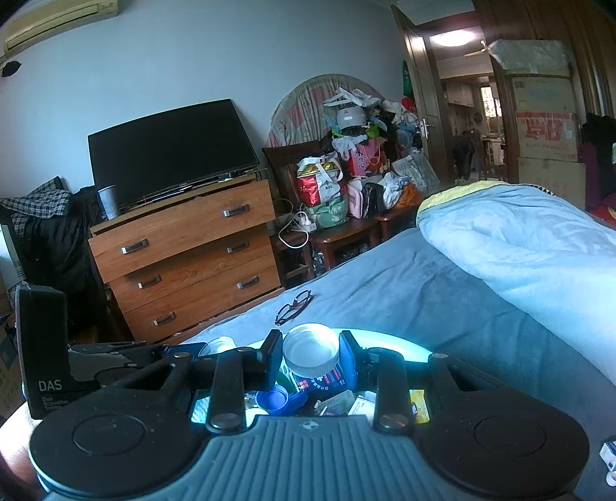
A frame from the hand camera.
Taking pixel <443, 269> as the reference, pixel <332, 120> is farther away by 4 ft.
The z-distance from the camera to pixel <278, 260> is 5 ft.
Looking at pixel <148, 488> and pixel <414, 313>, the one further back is pixel <414, 313>.
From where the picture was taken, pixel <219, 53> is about 5 ft away.
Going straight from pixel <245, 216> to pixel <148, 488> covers 4 ft.
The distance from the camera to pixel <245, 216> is 4 ft.
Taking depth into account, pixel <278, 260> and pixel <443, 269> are 3 ft apart.
